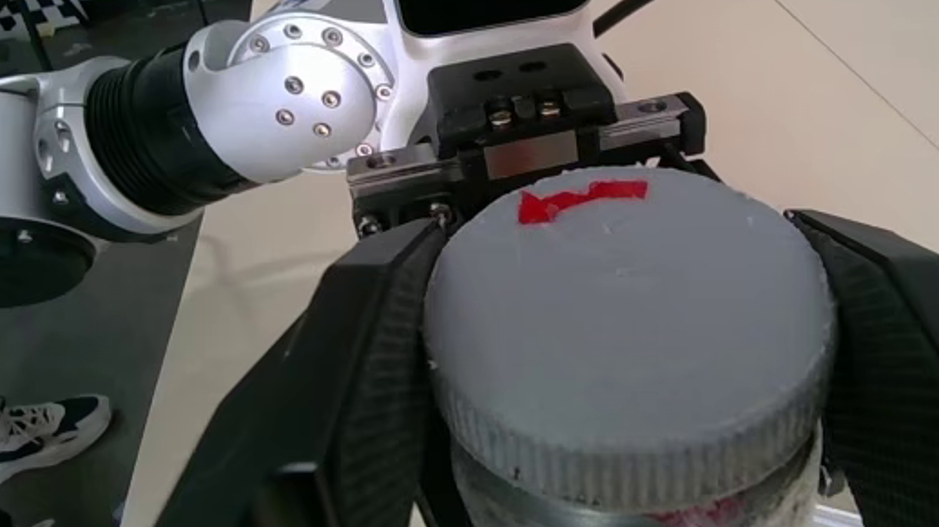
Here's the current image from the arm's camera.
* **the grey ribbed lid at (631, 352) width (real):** 44 mm
